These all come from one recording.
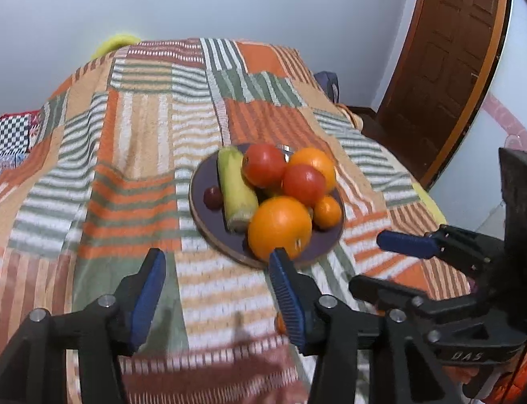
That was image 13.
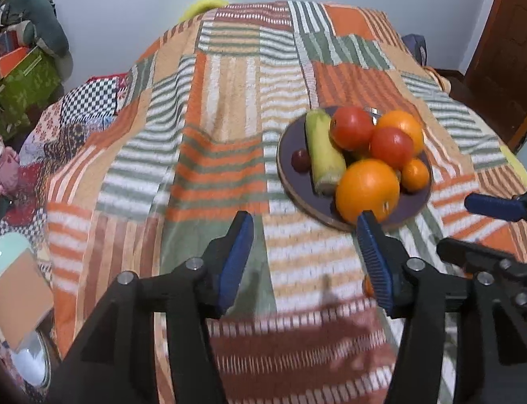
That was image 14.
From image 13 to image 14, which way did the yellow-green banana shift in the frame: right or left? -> Right.
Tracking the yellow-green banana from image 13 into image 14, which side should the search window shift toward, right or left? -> Right.
